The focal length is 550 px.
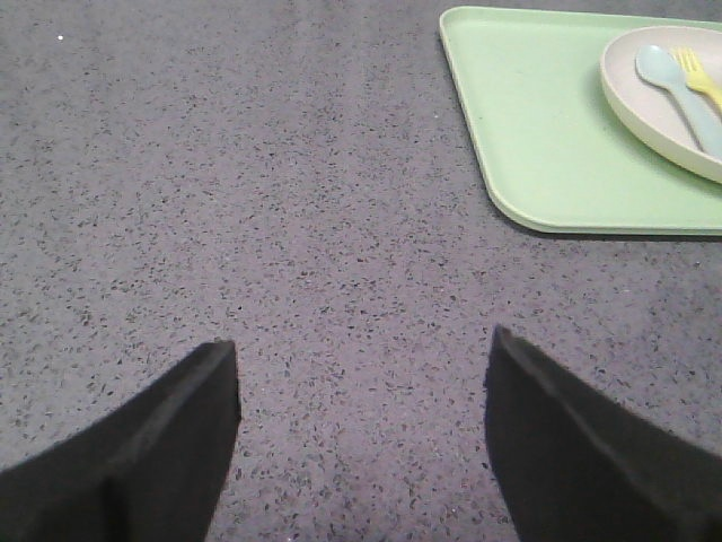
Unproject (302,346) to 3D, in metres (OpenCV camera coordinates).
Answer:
(-0.028, 0.047, 0.259)

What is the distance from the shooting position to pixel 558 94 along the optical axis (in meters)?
0.42

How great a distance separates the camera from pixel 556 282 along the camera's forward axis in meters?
0.30

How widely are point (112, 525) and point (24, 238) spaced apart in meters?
0.27

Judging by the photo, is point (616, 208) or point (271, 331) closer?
point (271, 331)

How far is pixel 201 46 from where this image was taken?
42.7 centimetres

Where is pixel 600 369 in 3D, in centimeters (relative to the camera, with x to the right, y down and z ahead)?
(11.4, 5.9, 26.6)

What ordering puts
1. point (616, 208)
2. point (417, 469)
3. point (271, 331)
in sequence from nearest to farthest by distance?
point (417, 469)
point (271, 331)
point (616, 208)

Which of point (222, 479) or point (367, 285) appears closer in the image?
point (222, 479)

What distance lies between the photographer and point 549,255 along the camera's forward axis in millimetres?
313

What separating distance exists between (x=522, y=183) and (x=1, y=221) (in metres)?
0.30

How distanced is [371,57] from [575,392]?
392 millimetres

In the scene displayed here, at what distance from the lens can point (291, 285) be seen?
0.925ft

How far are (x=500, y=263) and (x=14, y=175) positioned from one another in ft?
0.92

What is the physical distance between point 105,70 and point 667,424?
0.41 metres

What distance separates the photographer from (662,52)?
45.3cm

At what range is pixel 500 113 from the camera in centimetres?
40.0

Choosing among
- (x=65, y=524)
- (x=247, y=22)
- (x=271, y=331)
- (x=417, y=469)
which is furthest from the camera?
(x=247, y=22)

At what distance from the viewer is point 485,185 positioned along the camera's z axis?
34.7cm

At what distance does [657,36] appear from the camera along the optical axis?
0.46 meters

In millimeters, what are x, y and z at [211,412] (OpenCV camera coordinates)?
(-27, 30, 99)

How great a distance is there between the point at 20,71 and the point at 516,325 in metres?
0.37

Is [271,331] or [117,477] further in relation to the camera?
[271,331]
